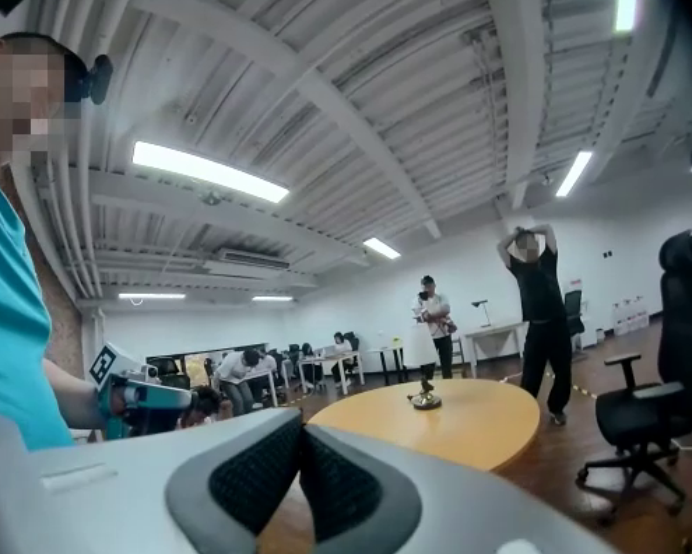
1. Estimate the true distance between the spot at [469, 312] and the spot at [439, 210].
2.02 m
2. Estimate the true distance between the spot at [202, 256] and the spot at [325, 153].
2.64 m
3. Estimate the true distance between the spot at [211, 301] and the spot at [129, 263].
1.92 m
4. Tell me by how much the spot at [211, 301] is farther from the camera than the spot at [228, 253].
0.80 m
5. Tell me: the spot at [129, 263] or the spot at [439, 210], which is nearer the camera?
the spot at [129, 263]
6. How far into the scene is the spot at [202, 256], counting from the camera?
3.20 m
7. nearer the camera? the spot at [325, 153] or the spot at [469, 312]
the spot at [325, 153]
